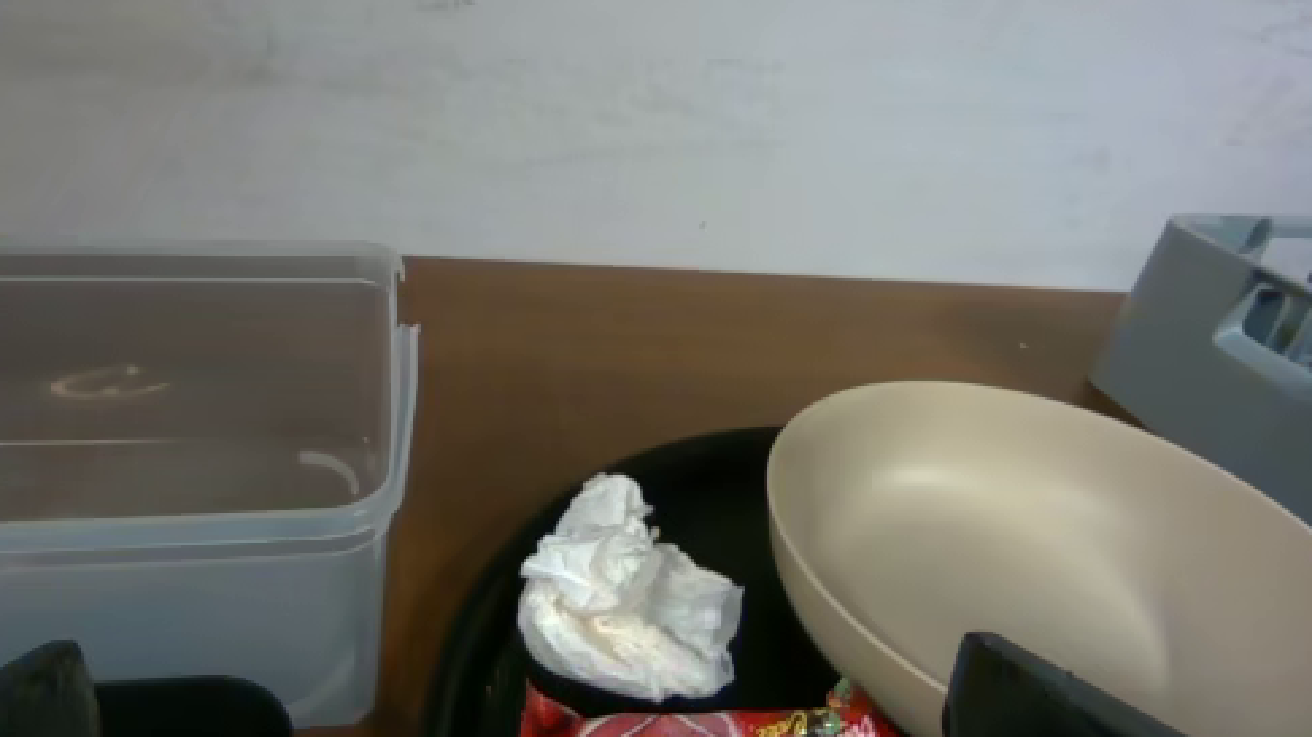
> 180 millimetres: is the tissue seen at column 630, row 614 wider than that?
No.
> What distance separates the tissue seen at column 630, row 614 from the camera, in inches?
11.7
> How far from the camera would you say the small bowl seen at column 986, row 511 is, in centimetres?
39.3
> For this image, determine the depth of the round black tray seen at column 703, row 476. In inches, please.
16.1
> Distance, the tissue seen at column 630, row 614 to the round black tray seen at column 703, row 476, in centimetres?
12.6
